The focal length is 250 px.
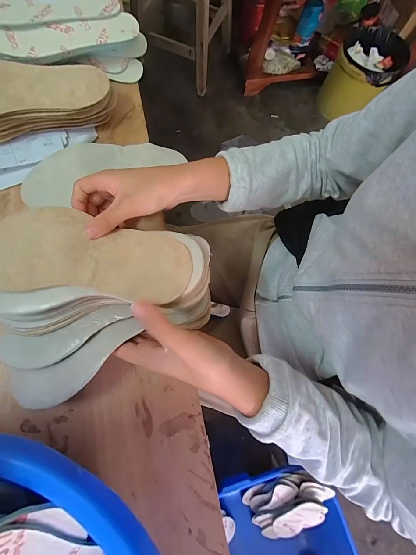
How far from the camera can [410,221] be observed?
0.200 meters

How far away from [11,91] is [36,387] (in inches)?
14.99

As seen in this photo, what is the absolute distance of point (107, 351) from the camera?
259mm

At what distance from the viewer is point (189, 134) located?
1.121m

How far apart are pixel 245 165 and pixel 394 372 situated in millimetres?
233

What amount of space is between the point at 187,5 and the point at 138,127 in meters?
1.298

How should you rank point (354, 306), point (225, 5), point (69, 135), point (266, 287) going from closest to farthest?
point (354, 306)
point (69, 135)
point (266, 287)
point (225, 5)

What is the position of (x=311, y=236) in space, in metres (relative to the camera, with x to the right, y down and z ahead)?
(0.149, -0.065, 0.374)

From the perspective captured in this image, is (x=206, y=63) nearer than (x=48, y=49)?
No

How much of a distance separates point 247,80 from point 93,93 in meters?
1.059

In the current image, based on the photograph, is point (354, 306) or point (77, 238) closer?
point (354, 306)

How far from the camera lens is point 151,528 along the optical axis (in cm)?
27.4

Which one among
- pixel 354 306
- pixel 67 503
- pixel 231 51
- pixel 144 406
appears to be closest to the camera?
pixel 67 503

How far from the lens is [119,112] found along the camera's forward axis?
0.360 meters

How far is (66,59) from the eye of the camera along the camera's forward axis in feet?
1.083

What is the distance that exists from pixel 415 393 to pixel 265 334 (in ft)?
0.872

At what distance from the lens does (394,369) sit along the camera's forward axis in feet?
0.676

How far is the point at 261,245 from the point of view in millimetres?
464

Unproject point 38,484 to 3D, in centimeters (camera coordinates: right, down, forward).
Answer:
(-8.2, 9.7, 13.1)

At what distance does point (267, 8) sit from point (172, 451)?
149.3 cm

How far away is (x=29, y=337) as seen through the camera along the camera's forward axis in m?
0.270

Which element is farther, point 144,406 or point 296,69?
point 296,69

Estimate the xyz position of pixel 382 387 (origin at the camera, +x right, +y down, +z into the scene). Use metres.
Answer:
(0.135, 0.082, 0.221)
